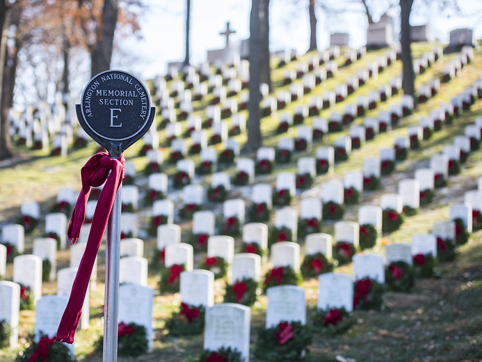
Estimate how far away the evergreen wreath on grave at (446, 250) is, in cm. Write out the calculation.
Endpoints: (446, 238), (446, 261)
Physical size ≈ 35.2 cm
Size in the image = 261 − 238 = 23 px
Focal length ≈ 610 px
Depth = focal length × physical size / size in the image = 610 × 35.2 / 23 = 933.6 cm
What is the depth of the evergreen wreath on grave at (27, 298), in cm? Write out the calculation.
Endpoints: (22, 284), (22, 310)
Physical size ≈ 34.7 cm
Size in the image = 310 − 284 = 26 px
Depth = focal length × physical size / size in the image = 610 × 34.7 / 26 = 814.1 cm
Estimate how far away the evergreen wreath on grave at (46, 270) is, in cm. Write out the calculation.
Endpoints: (46, 258), (46, 281)
Physical size ≈ 36.0 cm
Size in the image = 281 − 258 = 23 px
Depth = focal length × physical size / size in the image = 610 × 36.0 / 23 = 954.8 cm
